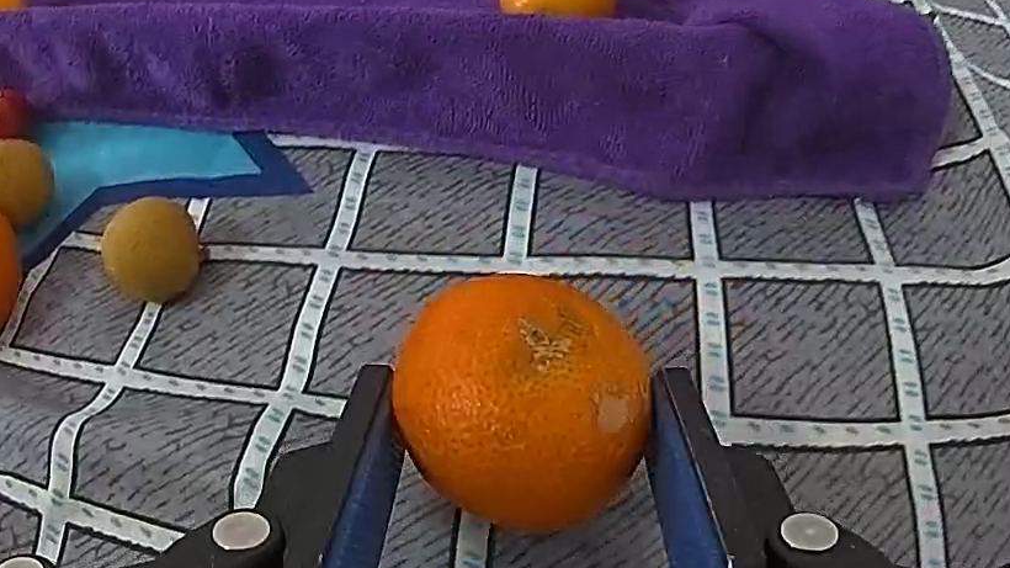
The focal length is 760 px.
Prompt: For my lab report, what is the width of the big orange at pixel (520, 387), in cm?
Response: 3.8 centimetres

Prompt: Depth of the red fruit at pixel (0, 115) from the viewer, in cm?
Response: 19.4 centimetres

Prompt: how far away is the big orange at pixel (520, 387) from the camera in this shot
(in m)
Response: 0.100 metres

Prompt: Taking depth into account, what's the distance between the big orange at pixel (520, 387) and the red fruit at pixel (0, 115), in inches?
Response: 7.6 inches

